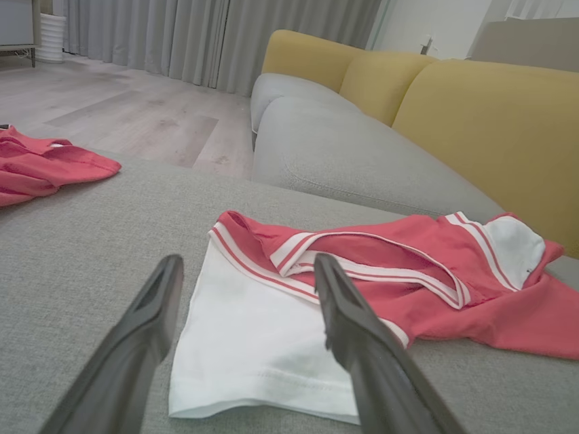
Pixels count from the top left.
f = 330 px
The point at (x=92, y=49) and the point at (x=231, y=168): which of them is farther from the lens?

the point at (x=92, y=49)

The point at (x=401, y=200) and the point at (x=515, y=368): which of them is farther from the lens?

the point at (x=401, y=200)

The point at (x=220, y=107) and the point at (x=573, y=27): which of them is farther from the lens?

the point at (x=220, y=107)

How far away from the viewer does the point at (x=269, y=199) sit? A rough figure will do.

0.4m

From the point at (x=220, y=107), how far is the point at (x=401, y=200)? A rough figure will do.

2.3m

